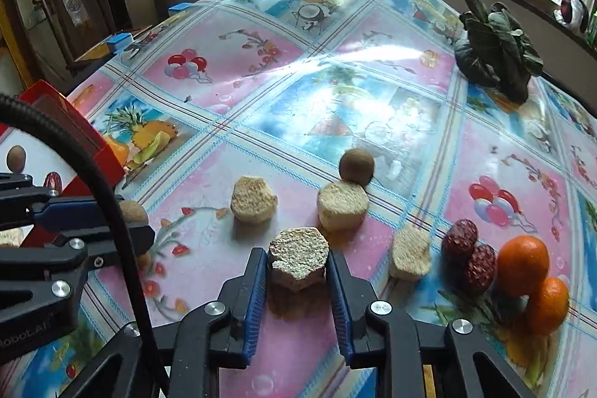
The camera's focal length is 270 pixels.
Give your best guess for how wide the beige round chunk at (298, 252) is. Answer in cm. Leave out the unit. 2.4
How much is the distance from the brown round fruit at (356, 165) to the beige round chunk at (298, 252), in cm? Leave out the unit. 6.1
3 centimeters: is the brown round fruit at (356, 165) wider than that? No.
